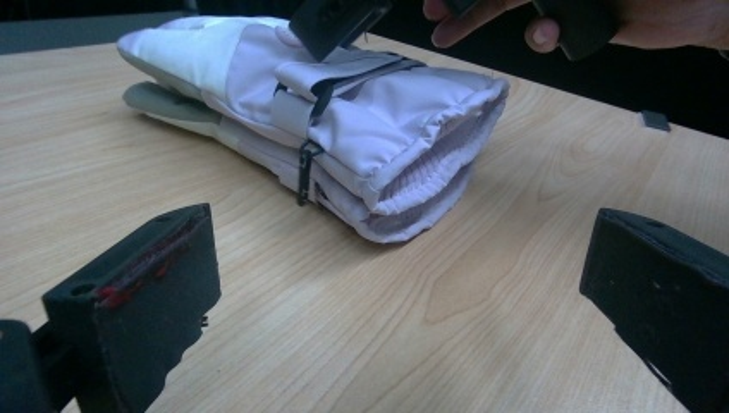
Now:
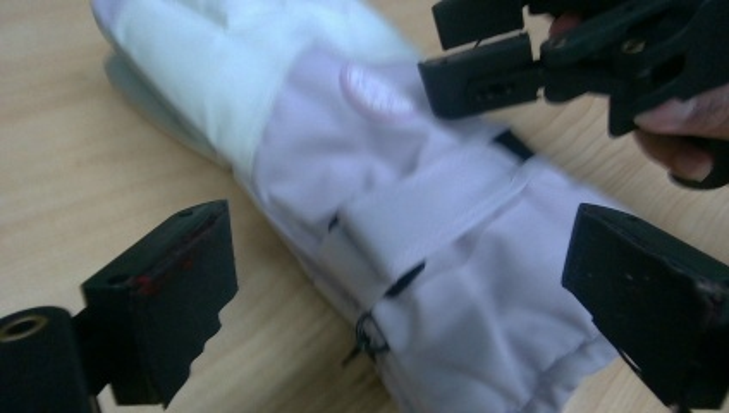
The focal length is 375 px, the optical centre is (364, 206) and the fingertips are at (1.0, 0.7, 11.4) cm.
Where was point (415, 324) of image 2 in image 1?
[335, 126]
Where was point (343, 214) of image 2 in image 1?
[280, 71]
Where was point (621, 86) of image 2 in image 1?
out of view
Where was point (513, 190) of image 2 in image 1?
[390, 59]
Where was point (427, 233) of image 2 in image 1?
[332, 68]
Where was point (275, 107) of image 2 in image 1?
[236, 51]
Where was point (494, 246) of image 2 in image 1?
[384, 86]
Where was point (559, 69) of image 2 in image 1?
out of view
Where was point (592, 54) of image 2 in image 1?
out of view
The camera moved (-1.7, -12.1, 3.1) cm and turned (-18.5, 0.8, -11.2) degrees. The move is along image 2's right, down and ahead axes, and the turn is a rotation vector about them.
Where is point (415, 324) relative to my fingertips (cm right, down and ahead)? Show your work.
Same point in image 1: (335, 126)
Lens distortion: small
Without the rotation = (335, 126) rotated by (18.5, -0.8, 11.2) degrees = (357, -20)
Parallax in y = -20 - 324 = -344 px
Pixels from centre = -20 - 206 = -226 px
Depth = (focal length * move down - pixels from centre * move ahead) / parallax = (375 * (-12.1) - (-226) * 3.1) / (-344) = (-4537.5 - (-700.6)) / (-344) = -3836.9 / (-344) = 11.2 cm
Right of the camera = (x - centre x) * depth / focal length = (415 - 364) * 11.2 / 375 = 1.5 cm
Down from the camera = (y - centre y) * depth / focal length = (324 - 206) * 11.2 / 375 = 3.5 cm
Offset = (right, down, depth) - fingertips = (1.5, 3.5, 11.2) - (1.0, 0.7, 11.4) = (0.5, 2.8, -0.2) cm
Between the fingers? no
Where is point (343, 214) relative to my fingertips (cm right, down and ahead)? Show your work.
Same point in image 1: (280, 71)
Lens distortion: small
Without the rotation = (280, 71) rotated by (18.5, -0.8, 11.2) degrees = (304, -109)
Parallax in y = -109 - 214 = -323 px
Pixels from centre = -109 - 206 = -315 px
Depth = (focal length * move down - pixels from centre * move ahead) / parallax = (375 * (-12.1) - (-315) * 3.1) / (-323) = (-4537.5 - (-976.5)) / (-323) = -3561 / (-323) = 11.0 cm
Right of the camera = (x - centre x) * depth / focal length = (343 - 364) * 11.0 / 375 = -0.6 cm
Down from the camera = (y - centre y) * depth / focal length = (214 - 206) * 11.0 / 375 = 0.2 cm
Offset = (right, down, depth) - fingertips = (-0.6, 0.2, 11.0) - (1.0, 0.7, 11.4) = (-1.6, -0.5, -0.4) cm
Between the fingers? yes
